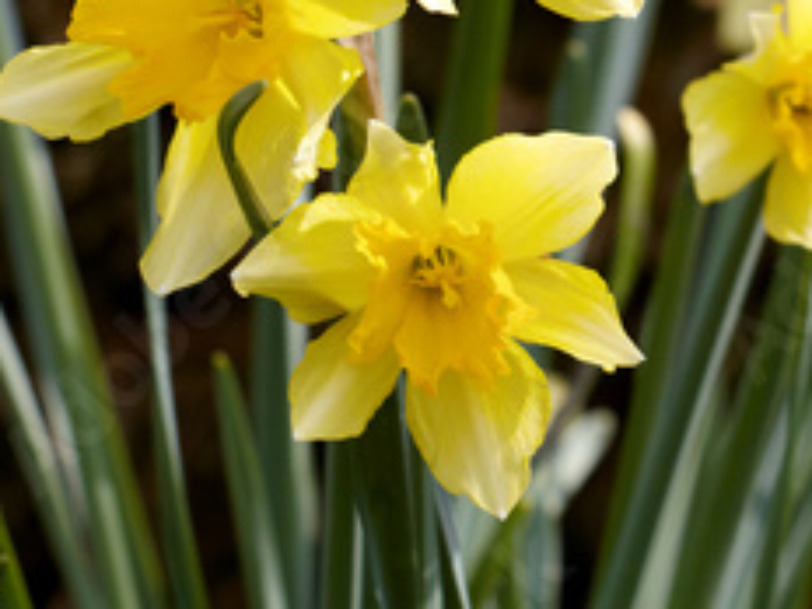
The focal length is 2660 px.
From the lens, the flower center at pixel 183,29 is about 47.9 centimetres away.
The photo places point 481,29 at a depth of 61.4 centimetres.
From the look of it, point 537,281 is 49.9 centimetres from the camera.
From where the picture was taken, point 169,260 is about 48.5 centimetres away.
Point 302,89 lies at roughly 47.6 centimetres from the camera.
